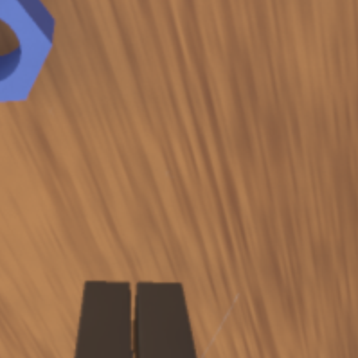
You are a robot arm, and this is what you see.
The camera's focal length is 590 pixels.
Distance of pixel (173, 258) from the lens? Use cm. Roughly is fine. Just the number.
27
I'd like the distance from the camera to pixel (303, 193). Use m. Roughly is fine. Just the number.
0.26
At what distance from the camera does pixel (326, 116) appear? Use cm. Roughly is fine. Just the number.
24
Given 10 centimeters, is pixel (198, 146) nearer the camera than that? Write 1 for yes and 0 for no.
0
